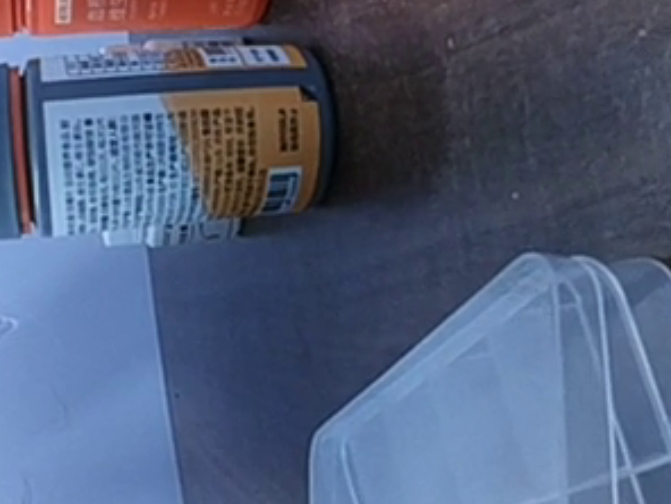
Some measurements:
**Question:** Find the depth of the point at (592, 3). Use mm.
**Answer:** 117 millimetres

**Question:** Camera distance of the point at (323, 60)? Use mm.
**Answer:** 228 millimetres

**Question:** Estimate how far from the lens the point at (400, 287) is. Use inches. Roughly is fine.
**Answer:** 8 inches

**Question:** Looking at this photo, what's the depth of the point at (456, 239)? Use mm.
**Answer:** 168 millimetres

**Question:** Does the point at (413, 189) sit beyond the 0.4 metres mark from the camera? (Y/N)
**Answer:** N

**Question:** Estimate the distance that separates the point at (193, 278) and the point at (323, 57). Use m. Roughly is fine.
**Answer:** 0.25 metres

